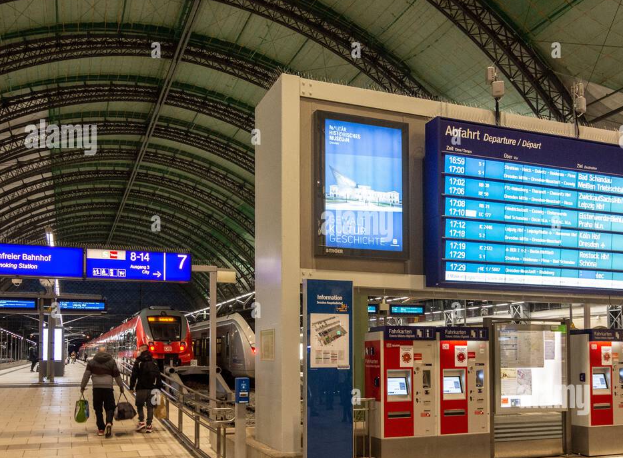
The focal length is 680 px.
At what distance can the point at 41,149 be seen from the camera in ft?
131

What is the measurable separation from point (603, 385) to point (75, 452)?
29.4ft

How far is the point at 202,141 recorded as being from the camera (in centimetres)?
3982

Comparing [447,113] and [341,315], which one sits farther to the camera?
[447,113]

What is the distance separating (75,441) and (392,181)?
26.0 feet

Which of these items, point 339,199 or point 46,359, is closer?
point 339,199

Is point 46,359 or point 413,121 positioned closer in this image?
point 413,121

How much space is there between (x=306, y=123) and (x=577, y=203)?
477 centimetres

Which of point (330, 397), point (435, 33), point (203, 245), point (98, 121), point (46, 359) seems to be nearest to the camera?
point (330, 397)

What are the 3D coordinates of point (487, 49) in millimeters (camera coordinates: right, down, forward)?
(6126, -6249, 23591)

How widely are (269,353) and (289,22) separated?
20.2 metres

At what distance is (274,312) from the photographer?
945cm

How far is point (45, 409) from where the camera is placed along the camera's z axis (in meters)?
19.8

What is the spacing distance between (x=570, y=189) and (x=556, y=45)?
12.9m

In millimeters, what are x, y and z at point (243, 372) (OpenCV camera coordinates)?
(-2458, 5176, 24646)

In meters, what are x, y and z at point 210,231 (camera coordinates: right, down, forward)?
(-8.71, 0.20, 59.84)

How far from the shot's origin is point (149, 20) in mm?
28681

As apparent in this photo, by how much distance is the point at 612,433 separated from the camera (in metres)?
11.0

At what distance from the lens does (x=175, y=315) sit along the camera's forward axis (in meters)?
28.4

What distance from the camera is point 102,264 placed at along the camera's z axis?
16677 mm

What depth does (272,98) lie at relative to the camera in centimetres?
1005

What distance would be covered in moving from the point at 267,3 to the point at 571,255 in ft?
59.0

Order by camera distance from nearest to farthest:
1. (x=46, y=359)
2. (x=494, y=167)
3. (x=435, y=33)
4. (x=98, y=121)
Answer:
(x=494, y=167) < (x=435, y=33) < (x=46, y=359) < (x=98, y=121)
